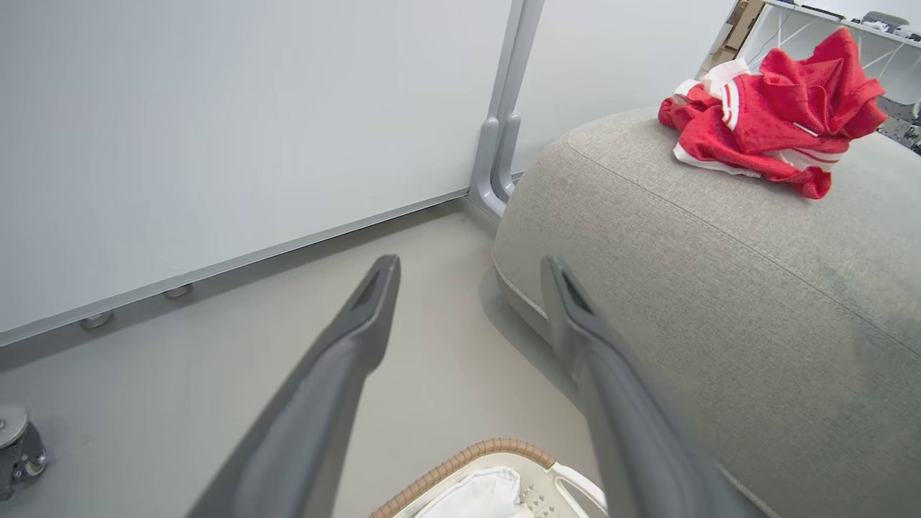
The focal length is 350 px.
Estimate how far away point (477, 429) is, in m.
0.462
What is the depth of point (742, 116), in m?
0.346
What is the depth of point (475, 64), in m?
0.582
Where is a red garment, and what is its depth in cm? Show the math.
Position in the image: (775, 124)
Edge pixels: (757, 75), (814, 198)
Apparent size = sqrt((814 - 757)^2 + (198 - 75)^2) = 136 px
Physical size: about 13.9 cm
Depth = focal length * physical size / apparent size = 350 * 13.9 / 136 = 35.8 cm
